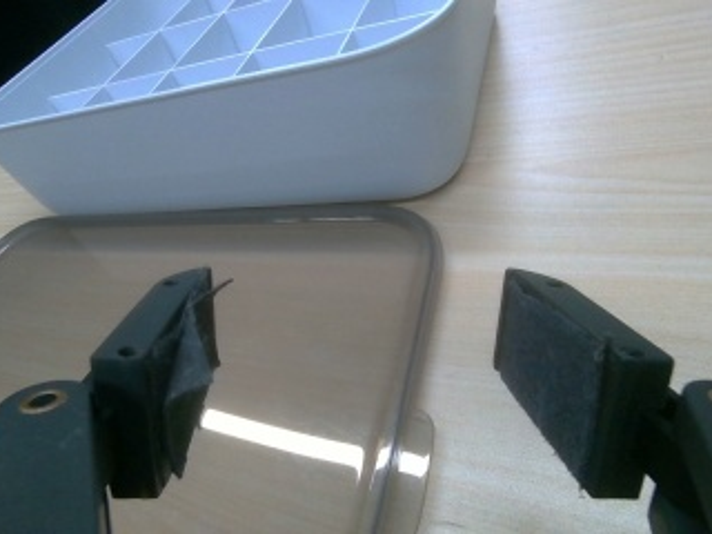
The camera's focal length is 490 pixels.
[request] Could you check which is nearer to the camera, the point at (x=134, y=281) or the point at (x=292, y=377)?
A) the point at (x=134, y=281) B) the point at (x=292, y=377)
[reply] B) the point at (x=292, y=377)
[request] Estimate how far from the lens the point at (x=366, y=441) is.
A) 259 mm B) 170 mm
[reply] B) 170 mm
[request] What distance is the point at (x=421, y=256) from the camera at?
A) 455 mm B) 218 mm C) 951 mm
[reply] B) 218 mm
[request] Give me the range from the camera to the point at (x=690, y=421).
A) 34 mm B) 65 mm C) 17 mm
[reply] B) 65 mm
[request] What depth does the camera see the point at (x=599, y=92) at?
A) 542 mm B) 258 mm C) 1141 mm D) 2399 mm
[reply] B) 258 mm
